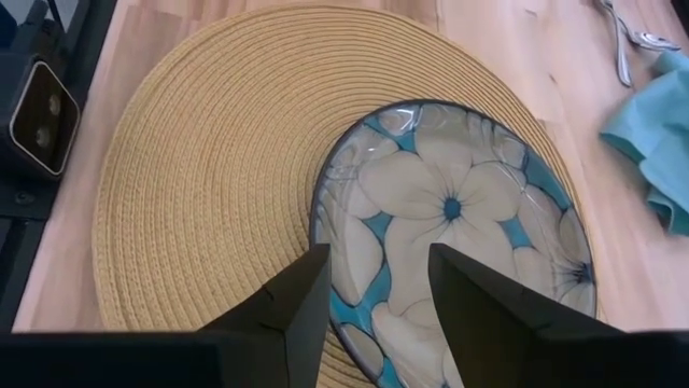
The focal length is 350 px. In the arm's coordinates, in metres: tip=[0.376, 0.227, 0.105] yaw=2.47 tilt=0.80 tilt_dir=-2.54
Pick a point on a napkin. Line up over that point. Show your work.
Napkin: at (647, 128)
Going straight down, the gripper lands at: (309, 297)
Error right in the image ~ 0.354 m
Error up in the image ~ 0.185 m
Image right, in the arm's axes = (cos(yaw), sin(yaw)) = (cos(2.47), sin(2.47)) = (-0.783, 0.622)
Image up, in the arm's axes = (-sin(yaw), cos(yaw)) = (-0.622, -0.783)
Move = error right * image right + error up * image up = 0.354 * (-0.783, 0.622) + 0.185 * (-0.622, -0.783) = (-0.392, 0.075) m
Target = tip + move = (0.376, 0.227) + (-0.392, 0.075) = (-0.016, 0.302) m
Length of the move = sqrt((-0.392)**2 + 0.075**2) = 0.399 m
Lined up already (within 0.02 m)? 0.399 >= 0.02, so no
